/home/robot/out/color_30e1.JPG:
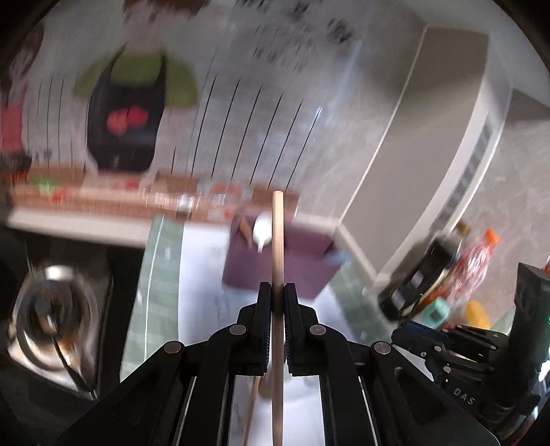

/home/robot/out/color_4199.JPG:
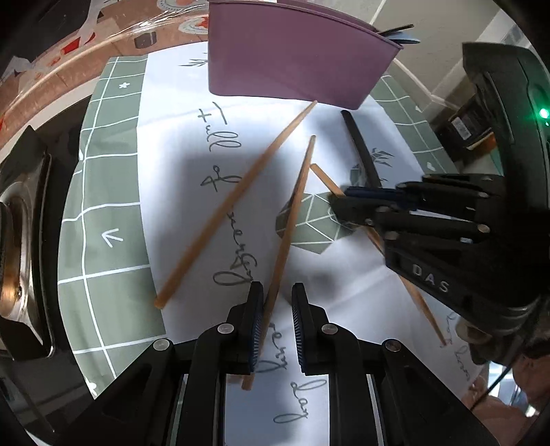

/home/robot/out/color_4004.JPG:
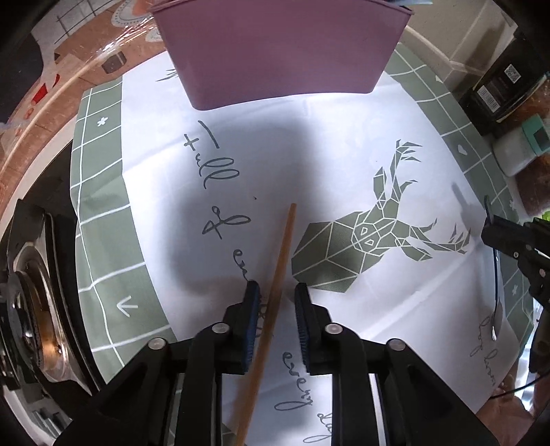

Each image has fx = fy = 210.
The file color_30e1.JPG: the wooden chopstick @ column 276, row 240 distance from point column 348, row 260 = 39.6 cm
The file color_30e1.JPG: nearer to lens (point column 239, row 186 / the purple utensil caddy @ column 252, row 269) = the purple utensil caddy @ column 252, row 269
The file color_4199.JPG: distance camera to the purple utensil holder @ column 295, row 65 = 15.3 cm
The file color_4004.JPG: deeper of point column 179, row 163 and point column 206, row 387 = point column 179, row 163
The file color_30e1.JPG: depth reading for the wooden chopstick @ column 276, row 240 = 14.0 cm
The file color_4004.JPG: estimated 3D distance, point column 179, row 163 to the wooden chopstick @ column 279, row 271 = 10.7 cm
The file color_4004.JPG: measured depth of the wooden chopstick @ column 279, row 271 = 13.1 cm
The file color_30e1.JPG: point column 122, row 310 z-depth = 23.2 cm
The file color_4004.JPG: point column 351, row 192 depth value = 14.2 cm
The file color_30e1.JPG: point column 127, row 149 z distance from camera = 30.3 cm
